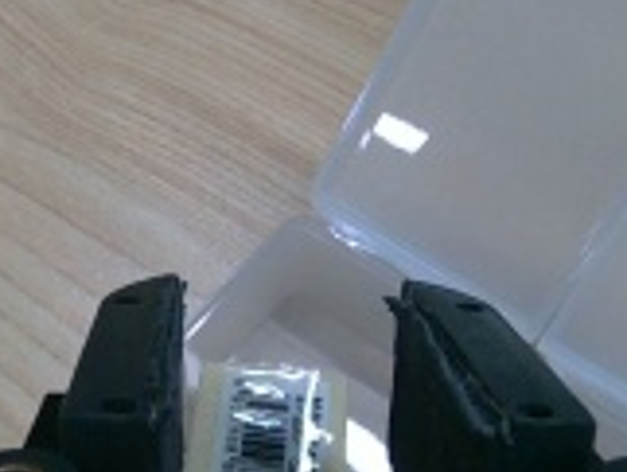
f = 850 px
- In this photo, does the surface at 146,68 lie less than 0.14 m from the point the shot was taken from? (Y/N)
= N
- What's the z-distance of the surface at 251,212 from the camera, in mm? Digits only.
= 165
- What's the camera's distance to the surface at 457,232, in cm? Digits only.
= 13.6
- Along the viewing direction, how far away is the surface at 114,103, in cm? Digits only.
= 17.9
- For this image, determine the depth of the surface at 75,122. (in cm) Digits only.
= 17.5
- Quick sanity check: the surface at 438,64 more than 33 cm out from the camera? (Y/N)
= N
